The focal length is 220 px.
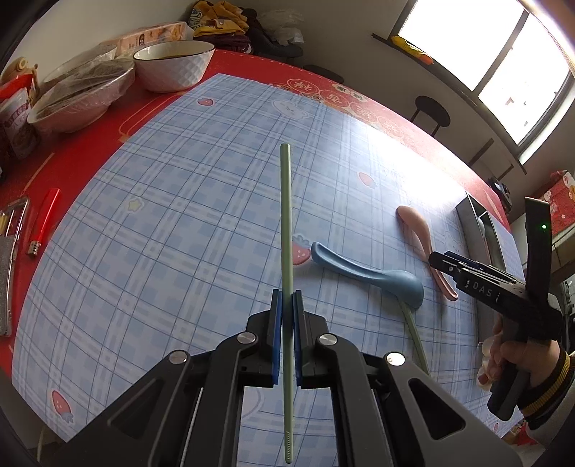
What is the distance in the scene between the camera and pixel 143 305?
13.8cm

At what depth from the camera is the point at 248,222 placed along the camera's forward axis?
0.20 metres

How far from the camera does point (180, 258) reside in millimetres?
165

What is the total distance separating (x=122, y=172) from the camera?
183 mm

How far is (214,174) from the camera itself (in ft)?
0.70

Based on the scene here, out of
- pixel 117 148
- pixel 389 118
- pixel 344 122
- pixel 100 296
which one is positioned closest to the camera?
pixel 100 296

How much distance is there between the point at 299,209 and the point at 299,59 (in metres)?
1.20

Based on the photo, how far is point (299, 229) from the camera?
21.0cm

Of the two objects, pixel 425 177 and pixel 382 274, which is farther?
pixel 425 177

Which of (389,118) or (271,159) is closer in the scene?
(271,159)

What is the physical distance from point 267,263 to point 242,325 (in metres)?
0.06

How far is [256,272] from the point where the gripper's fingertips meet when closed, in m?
0.05

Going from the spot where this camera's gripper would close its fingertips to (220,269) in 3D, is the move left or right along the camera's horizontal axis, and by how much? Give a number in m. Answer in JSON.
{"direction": "left", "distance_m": 0.052}

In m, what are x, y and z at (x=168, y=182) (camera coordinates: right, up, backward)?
(-0.118, 0.057, -0.194)

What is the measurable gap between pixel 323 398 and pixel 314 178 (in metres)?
0.23

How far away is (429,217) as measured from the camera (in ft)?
0.95

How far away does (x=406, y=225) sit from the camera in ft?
0.86

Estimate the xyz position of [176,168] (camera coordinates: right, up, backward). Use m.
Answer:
(-0.116, 0.075, -0.205)

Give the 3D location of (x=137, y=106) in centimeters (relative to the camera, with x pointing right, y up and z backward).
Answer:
(-23.3, 20.7, -24.1)

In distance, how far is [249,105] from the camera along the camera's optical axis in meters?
0.30

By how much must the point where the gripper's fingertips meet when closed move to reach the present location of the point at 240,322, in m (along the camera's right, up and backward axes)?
(-0.033, -0.027, -0.025)

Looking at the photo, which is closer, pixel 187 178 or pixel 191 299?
pixel 191 299

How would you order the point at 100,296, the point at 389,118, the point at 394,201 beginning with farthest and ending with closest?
the point at 389,118, the point at 394,201, the point at 100,296

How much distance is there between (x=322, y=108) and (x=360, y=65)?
94.1cm

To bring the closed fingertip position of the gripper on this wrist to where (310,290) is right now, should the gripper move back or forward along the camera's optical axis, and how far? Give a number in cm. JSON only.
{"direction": "forward", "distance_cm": 5.3}

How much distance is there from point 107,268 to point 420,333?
308mm
